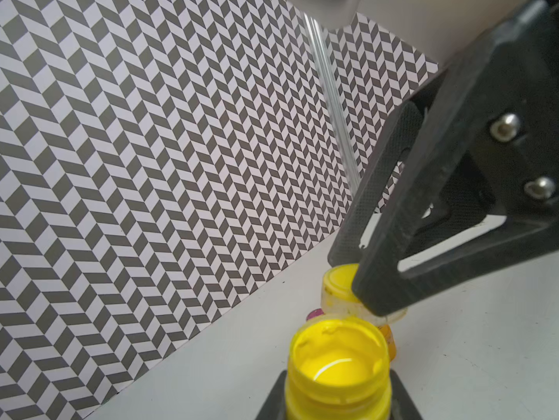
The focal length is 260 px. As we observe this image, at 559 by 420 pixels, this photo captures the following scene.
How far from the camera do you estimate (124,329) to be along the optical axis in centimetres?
49.1

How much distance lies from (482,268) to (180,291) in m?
0.549

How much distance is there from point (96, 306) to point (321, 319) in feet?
1.683

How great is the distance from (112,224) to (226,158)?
23.7 centimetres

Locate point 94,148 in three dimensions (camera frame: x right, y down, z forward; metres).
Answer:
(-0.283, -0.087, 0.477)

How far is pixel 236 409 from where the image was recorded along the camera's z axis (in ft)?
1.055

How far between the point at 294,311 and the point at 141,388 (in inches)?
10.52

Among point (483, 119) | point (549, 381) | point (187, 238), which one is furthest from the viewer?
point (187, 238)

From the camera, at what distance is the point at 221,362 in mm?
421

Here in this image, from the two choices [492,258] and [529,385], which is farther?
[529,385]

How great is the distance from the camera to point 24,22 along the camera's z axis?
0.438 meters

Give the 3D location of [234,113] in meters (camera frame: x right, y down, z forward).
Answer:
(-0.091, -0.194, 0.613)

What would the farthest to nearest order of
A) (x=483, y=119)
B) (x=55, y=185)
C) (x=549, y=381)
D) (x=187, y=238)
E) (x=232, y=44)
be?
(x=232, y=44)
(x=187, y=238)
(x=55, y=185)
(x=549, y=381)
(x=483, y=119)

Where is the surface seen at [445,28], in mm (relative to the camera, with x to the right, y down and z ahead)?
(63, -64, 93)

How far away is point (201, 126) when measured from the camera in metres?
0.572

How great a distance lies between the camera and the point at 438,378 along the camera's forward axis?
23.7 centimetres

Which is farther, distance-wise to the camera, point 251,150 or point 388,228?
point 251,150

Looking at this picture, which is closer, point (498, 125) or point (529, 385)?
point (498, 125)

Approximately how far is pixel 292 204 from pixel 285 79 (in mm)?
299

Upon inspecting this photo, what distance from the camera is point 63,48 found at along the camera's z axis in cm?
45.9

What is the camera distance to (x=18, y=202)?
429 millimetres

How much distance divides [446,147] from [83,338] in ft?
1.865

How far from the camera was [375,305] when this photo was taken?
0.081m
